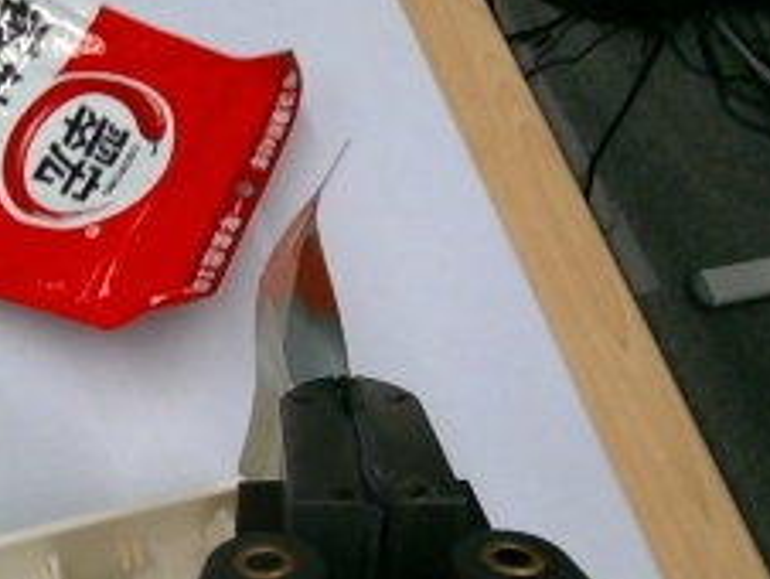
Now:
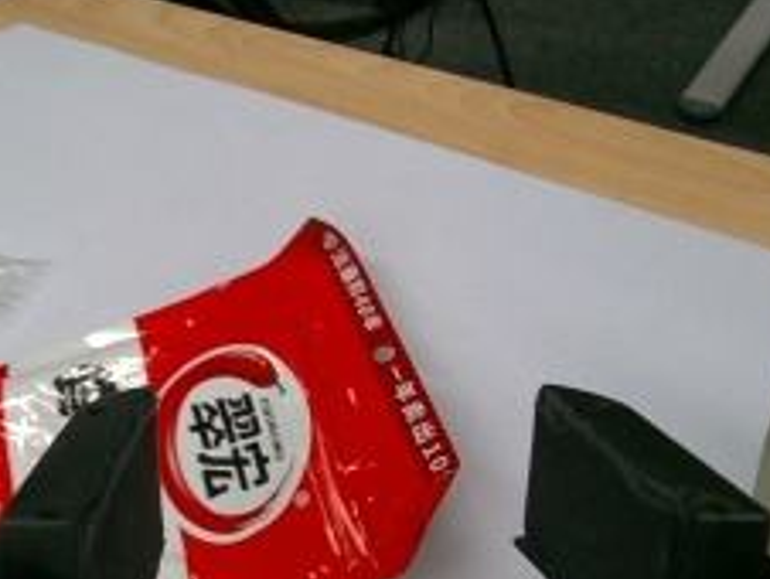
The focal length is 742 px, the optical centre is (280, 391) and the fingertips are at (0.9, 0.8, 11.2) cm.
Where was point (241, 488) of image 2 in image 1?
[61, 190]
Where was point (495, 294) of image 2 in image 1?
[366, 227]
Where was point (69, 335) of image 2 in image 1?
out of view
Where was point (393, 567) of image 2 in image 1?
[105, 321]
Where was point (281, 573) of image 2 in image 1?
[30, 265]
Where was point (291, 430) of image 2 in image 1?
[131, 183]
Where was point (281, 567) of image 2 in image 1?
[34, 261]
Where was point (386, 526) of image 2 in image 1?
[125, 293]
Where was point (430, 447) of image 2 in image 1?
[207, 271]
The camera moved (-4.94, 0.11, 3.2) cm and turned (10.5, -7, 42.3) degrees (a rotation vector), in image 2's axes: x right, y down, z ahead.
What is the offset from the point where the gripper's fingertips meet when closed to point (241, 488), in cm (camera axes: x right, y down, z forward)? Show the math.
Same point in image 1: (61, 190)
Lens distortion: small
Corrected for the turn = (61, 190) rotated by (-10.5, 7, -42.3) degrees = (124, 481)
Disparity in x = 124 − 241 = -117 px
Pixels from centre = 124 − 280 = -156 px
Depth = (focal length × move right − pixels from centre × move ahead) / disparity = (742 × (-4.94) − (-156) × 3.2) / (-117) = (-3665.48 − (-499.2)) / (-117) = -3166.28 / (-117) = 27.1 cm
Right of the camera = (x − centre x) × depth / focal length = (241 − 280) × 27.1 / 742 = -1.4 cm
Down from the camera = (y − centre y) × depth / focal length = (488 − 391) × 27.1 / 742 = 3.5 cm
From the fingertips = (right, down, depth) − fingertips = (-1.4, 3.5, 27.1) − (0.9, 0.8, 11.2) = (-2.3, 2.7, 15.9) cm
Between the fingers? no
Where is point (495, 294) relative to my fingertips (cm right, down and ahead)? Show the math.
Same point in image 1: (366, 227)
Lens distortion: small
Corrected for the turn = (366, 227) rotated by (-10.5, 7, -42.3) degrees = (364, 306)
Disparity in x = 364 − 495 = -131 px
Pixels from centre = 364 − 280 = 84 px
Depth = (focal length × move right − pixels from centre × move ahead) / disparity = (742 × (-4.94) − 84 × 3.2) / (-131) = (-3665.48 − 268.8) / (-131) = -3934.28 / (-131) = 30.0 cm
Right of the camera = (x − centre x) × depth / focal length = (495 − 280) × 30.0 / 742 = 8.7 cm
Down from the camera = (y − centre y) × depth / focal length = (294 − 391) × 30.0 / 742 = -3.9 cm
From the fingertips = (right, down, depth) − fingertips = (8.7, -3.9, 30.0) − (0.9, 0.8, 11.2) = (7.8, -4.7, 18.8) cm
Between the fingers? no
